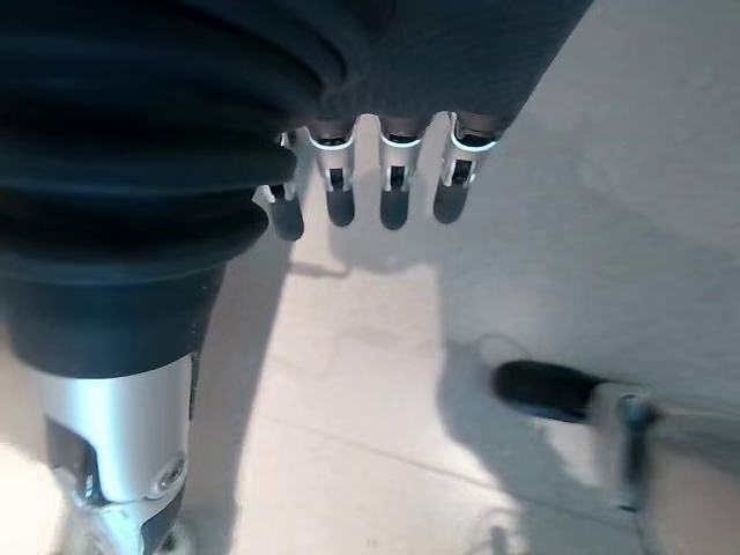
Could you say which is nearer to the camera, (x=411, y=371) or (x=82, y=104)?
(x=82, y=104)

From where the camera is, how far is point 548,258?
518 mm

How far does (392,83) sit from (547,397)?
0.469 m

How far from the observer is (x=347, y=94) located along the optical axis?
0.085 metres

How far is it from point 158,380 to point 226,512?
0.645 metres

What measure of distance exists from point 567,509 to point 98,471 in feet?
1.773

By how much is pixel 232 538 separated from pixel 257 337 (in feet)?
1.105

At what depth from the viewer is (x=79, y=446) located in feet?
0.325

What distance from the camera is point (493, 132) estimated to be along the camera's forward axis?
0.119m

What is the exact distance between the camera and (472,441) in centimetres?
50.3

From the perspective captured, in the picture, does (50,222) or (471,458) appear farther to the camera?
(471,458)

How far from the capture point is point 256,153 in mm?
66

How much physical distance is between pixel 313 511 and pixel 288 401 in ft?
0.555

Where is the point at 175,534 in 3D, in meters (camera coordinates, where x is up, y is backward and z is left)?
(-0.406, -0.621, 0.300)

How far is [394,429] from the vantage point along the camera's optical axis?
0.537 metres

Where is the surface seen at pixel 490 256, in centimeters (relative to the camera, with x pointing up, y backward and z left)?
(5.9, -54.1, -20.6)

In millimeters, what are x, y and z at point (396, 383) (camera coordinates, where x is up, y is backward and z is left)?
(-131, -546, -66)

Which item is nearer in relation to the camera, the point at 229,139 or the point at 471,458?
the point at 229,139

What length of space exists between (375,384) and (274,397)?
0.177 m

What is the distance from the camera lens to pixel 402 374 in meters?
0.545

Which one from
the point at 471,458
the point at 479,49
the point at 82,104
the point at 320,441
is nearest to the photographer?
the point at 82,104

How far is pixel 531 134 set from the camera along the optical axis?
55.5cm

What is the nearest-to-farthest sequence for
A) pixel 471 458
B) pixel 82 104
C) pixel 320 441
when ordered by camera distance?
pixel 82 104
pixel 471 458
pixel 320 441
